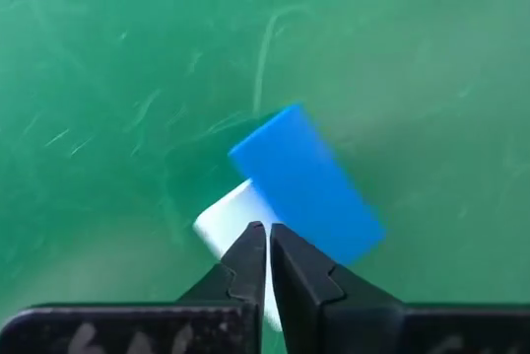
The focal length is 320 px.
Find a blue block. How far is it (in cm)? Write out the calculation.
Position in the image: (283, 157)
Edges: (261, 126), (355, 258)
Apparent size = sqrt((355 - 261)**2 + (258 - 126)**2) = 162 px
Actual size ~ 5.8 cm
Distance = focal length * actual size / apparent size = 320 * 5.8 / 162 = 11.5 cm
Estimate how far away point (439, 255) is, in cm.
15.7
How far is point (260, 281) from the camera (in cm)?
6.7
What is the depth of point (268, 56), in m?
0.141
